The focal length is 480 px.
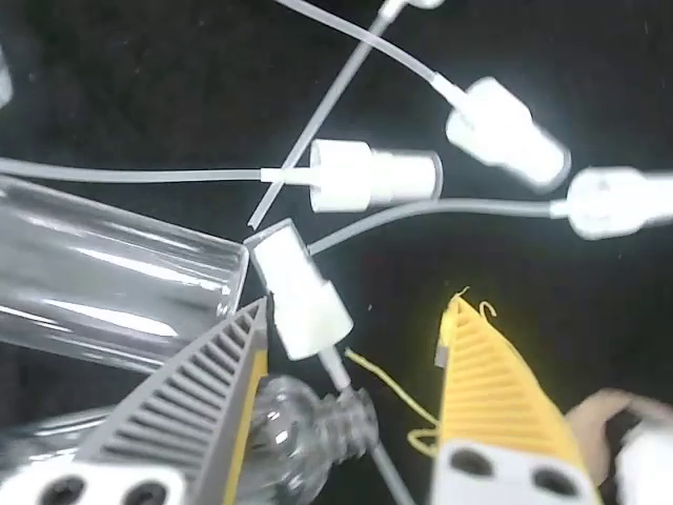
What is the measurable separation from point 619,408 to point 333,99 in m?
0.18

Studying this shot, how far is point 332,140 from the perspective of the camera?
0.590ft

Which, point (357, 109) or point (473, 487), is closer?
point (473, 487)

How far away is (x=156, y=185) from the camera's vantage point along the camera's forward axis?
0.549 feet

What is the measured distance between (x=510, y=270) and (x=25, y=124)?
0.19m

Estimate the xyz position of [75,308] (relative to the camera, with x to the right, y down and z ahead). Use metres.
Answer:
(-0.083, 0.021, 0.161)

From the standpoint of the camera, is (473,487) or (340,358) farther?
(340,358)

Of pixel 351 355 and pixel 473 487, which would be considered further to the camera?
pixel 351 355

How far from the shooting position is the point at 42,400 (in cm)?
15.9

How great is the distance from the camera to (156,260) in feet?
0.55

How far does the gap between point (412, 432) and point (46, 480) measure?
14.2 centimetres

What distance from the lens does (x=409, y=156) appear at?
0.605 feet

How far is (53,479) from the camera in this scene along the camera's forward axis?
0.07 metres

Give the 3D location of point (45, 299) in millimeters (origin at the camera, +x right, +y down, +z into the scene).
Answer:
(-92, 18, 159)

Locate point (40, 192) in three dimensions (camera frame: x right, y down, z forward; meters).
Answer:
(-0.094, -0.018, 0.160)

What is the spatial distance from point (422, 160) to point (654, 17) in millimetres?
132

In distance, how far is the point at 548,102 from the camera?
20.0 cm

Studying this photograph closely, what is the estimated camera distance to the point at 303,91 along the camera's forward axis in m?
0.18

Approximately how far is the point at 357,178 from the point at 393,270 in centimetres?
3.9

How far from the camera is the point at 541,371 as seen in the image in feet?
0.64

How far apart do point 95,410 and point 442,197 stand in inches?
5.77
